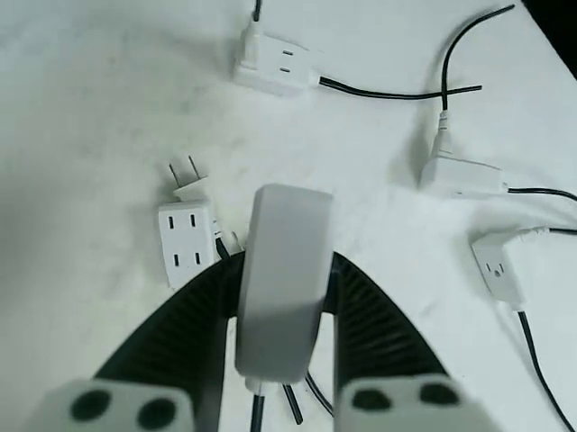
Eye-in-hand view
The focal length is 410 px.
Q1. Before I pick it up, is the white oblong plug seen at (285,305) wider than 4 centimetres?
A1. No.

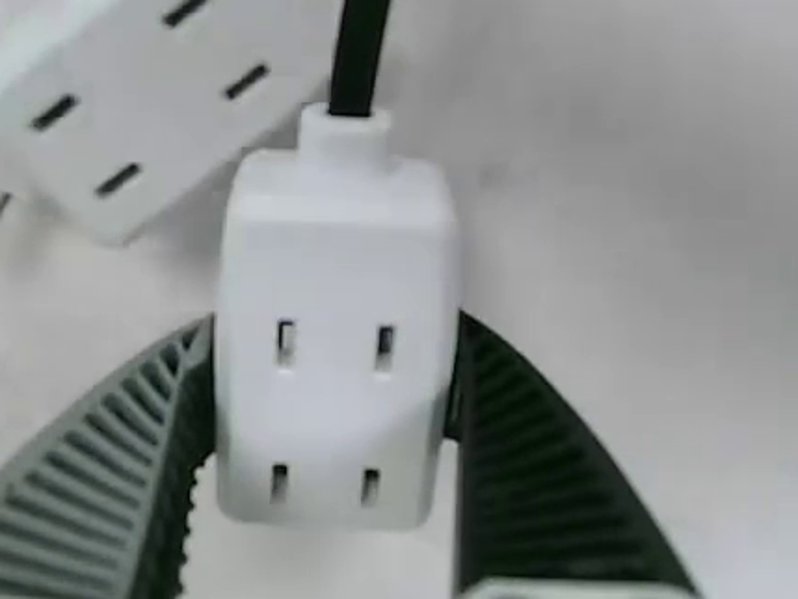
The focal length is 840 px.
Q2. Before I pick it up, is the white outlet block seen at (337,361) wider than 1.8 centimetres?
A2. Yes.

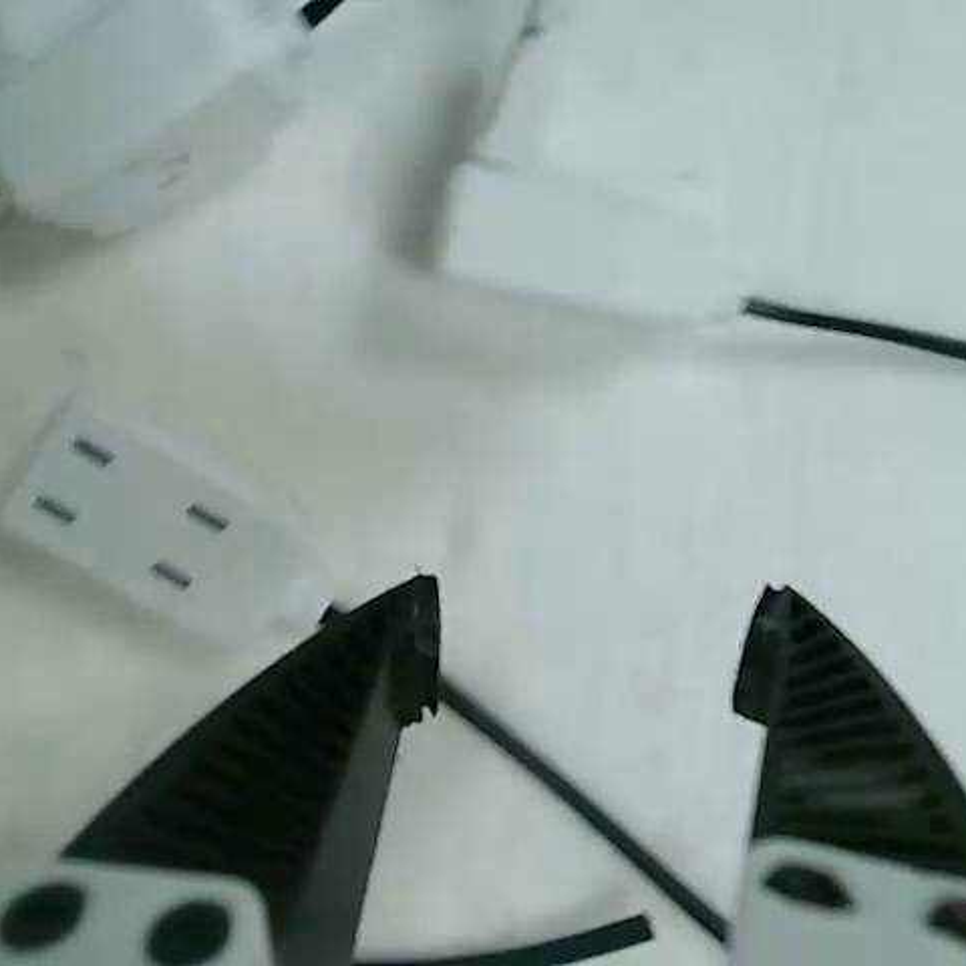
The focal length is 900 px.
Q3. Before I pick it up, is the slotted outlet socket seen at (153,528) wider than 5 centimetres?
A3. No.

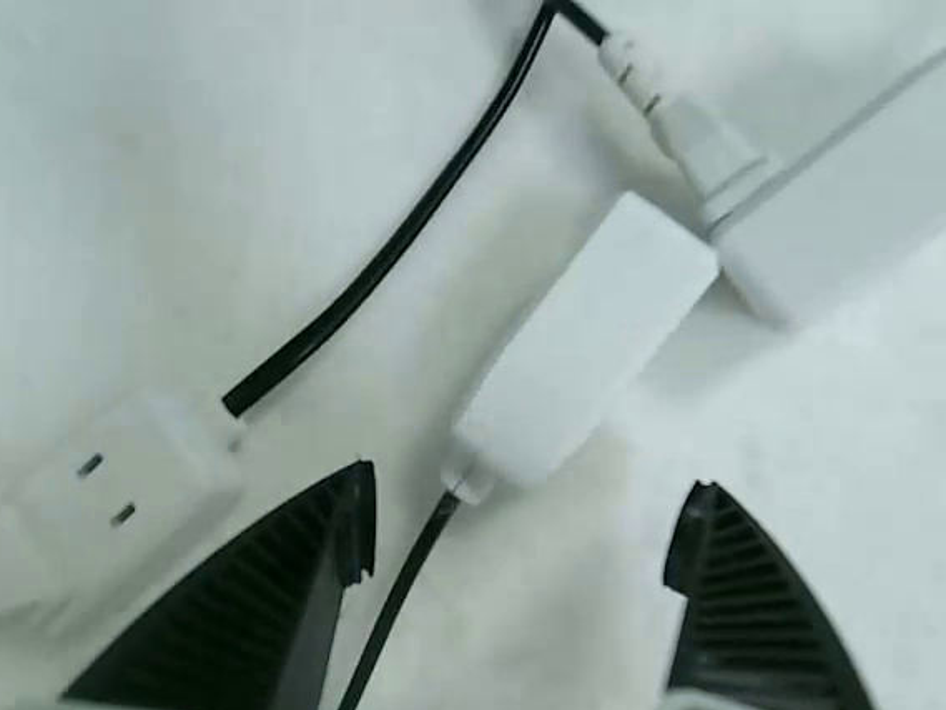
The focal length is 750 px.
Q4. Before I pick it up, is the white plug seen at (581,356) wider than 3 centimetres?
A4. No.

